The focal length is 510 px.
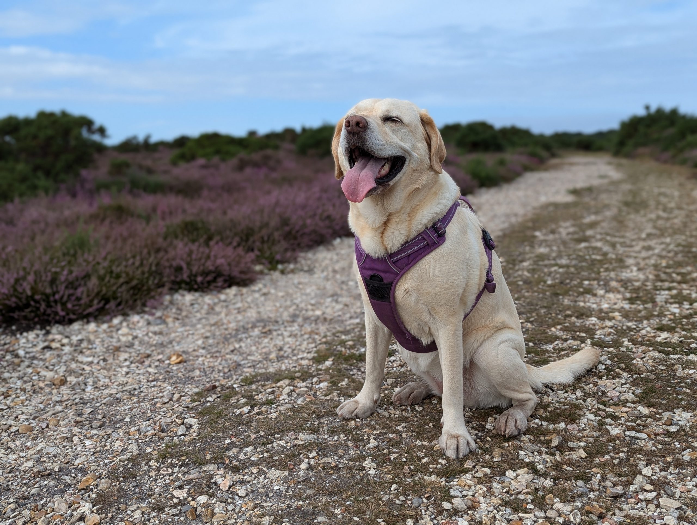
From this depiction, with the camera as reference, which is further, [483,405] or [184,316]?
[184,316]

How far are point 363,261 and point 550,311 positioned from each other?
3096mm

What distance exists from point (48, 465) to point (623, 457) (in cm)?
355

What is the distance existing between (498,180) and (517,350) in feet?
49.7

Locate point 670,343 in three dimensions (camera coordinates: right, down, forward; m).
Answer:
(2.72, 0.68, 4.29)

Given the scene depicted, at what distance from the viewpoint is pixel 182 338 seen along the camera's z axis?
5422 mm

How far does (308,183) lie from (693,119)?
25.3 metres

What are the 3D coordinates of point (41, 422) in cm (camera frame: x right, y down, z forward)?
(-231, 120, 382)

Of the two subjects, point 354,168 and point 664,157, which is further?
point 664,157

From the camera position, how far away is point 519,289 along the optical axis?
20.1 feet

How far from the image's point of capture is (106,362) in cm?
484

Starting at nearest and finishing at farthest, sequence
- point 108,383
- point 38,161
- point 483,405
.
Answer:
1. point 483,405
2. point 108,383
3. point 38,161

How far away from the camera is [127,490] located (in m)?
2.97

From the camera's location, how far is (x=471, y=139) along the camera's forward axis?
29.3m

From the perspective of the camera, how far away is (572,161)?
29500 mm

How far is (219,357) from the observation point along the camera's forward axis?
4848 mm

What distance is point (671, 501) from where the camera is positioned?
2.57 m

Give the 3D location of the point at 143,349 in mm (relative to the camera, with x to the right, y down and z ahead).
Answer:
(-2074, 879, 5145)

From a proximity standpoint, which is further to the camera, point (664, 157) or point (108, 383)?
point (664, 157)

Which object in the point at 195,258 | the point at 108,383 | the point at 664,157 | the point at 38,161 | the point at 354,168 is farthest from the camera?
the point at 664,157

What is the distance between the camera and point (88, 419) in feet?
12.6

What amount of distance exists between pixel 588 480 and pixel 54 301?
5.46 meters

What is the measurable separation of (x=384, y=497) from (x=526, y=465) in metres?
0.86
